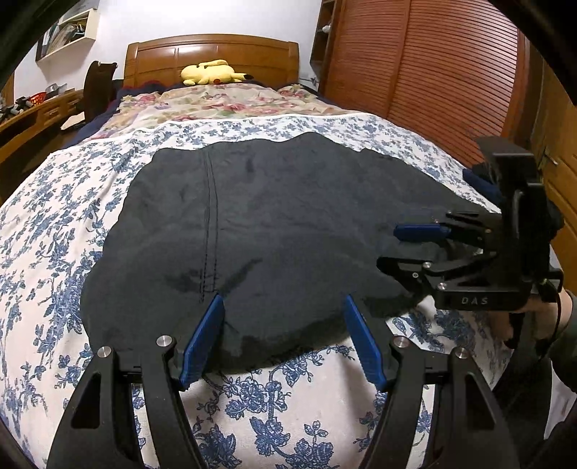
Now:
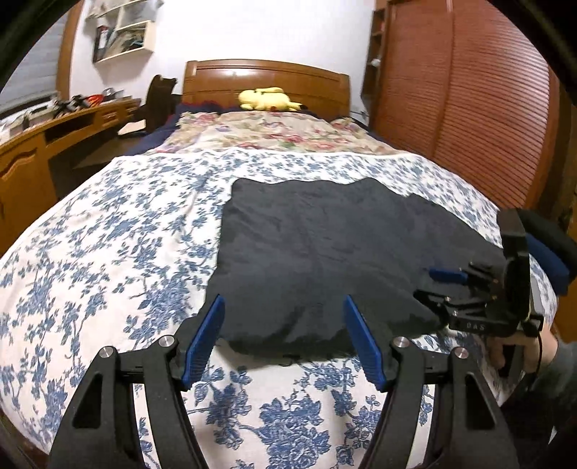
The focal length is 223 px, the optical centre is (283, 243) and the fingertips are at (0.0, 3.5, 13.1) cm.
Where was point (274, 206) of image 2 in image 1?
[188, 172]
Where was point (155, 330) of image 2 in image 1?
[55, 340]
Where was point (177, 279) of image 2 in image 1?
[77, 275]
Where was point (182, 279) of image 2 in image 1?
[83, 274]
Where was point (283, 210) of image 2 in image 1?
[197, 175]
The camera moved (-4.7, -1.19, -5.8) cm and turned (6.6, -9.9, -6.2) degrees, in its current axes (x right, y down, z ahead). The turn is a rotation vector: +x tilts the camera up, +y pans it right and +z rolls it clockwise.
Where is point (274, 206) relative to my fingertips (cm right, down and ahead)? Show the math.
Match in image 1: (188, 172)
Lens distortion: too large to triangulate
Estimated depth ≈ 32.3 cm
Right of the camera = (x - centre x) × depth / focal length = (274 - 283) × 32.3 / 223 = -1.3 cm
Down from the camera = (y - centre y) × depth / focal length = (206 - 243) × 32.3 / 223 = -5.4 cm
From the fingertips = (right, down, depth) - fingertips = (-1.3, -5.4, 32.3) - (0.0, 3.5, 13.1) = (-1.3, -8.9, 19.2) cm
Between the fingers? no
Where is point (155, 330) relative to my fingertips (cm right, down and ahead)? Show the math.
Match in image 1: (55, 340)
Lens distortion: too large to triangulate
Estimated depth ≈ 16.2 cm
Right of the camera ≈ -11.3 cm
Down from the camera ≈ 7.7 cm
From the fingertips = (right, down, depth) - fingertips = (-11.3, 7.7, 16.2) - (0.0, 3.5, 13.1) = (-11.3, 4.2, 3.1) cm
Between the fingers? no
